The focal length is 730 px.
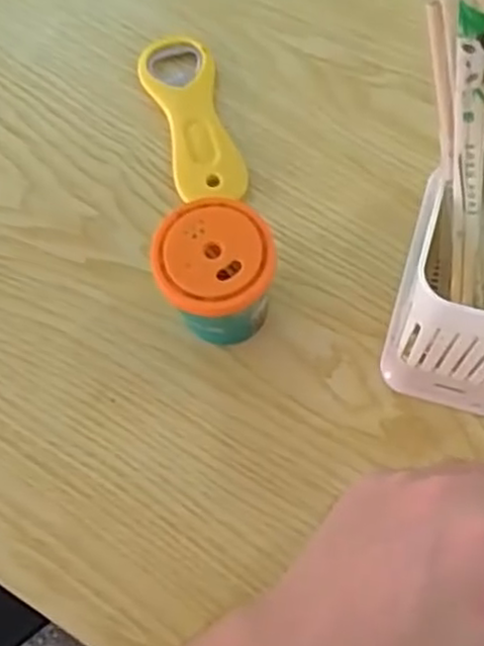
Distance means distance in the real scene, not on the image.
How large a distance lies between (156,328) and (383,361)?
0.13 meters

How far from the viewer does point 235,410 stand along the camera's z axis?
400mm

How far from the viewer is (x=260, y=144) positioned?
0.46 metres

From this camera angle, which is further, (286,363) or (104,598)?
(286,363)

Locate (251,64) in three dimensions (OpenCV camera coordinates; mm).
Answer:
(7, -164, 480)

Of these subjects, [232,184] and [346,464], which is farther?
[232,184]

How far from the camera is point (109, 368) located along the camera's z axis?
0.41 metres

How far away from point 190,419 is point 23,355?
10.1 centimetres

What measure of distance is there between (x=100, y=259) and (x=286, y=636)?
0.815 feet

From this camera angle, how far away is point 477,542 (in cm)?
26.6

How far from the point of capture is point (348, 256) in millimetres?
429

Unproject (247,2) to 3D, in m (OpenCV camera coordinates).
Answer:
(0.004, -0.209, 0.499)

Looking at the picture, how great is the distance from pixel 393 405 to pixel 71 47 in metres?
0.31

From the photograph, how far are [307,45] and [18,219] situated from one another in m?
0.21

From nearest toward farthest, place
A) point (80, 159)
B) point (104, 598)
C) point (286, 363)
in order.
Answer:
1. point (104, 598)
2. point (286, 363)
3. point (80, 159)

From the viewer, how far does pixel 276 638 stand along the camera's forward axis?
10.68 inches

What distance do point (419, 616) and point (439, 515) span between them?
0.127 ft

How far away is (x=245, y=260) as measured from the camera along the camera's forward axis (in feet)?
1.18

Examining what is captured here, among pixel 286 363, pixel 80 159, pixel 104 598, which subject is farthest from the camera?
pixel 80 159

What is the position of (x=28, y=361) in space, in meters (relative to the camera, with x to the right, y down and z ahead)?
(-0.118, 0.022, 0.417)

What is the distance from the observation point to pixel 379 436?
390 millimetres

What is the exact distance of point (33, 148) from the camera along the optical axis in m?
0.47

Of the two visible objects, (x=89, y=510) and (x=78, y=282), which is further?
(x=78, y=282)
